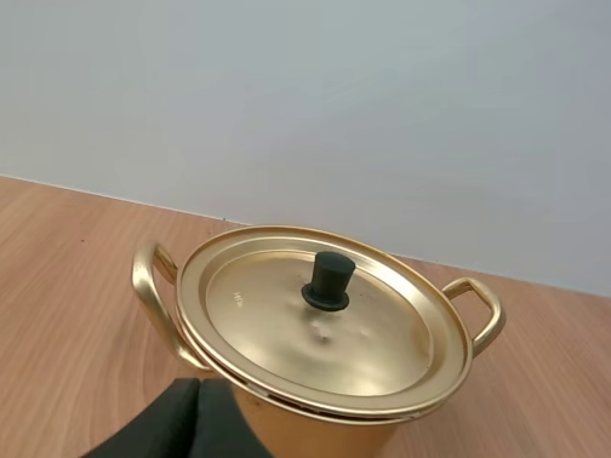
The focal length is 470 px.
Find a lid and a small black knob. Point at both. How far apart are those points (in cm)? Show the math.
Lid: at (313, 316), depth ~ 25.3 cm
Small black knob: at (324, 293), depth ~ 25.8 cm
Offset across the image ~ 1.4 cm
Depth offset = 25.8 - 25.3 = 0.5 cm
Total distance = sqrt(offset across the image**2 + depth offset**2) = sqrt(1.4**2 + 0.5**2) = 1.5 cm
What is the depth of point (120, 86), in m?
0.420
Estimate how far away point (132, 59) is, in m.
0.407
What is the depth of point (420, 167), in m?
0.449
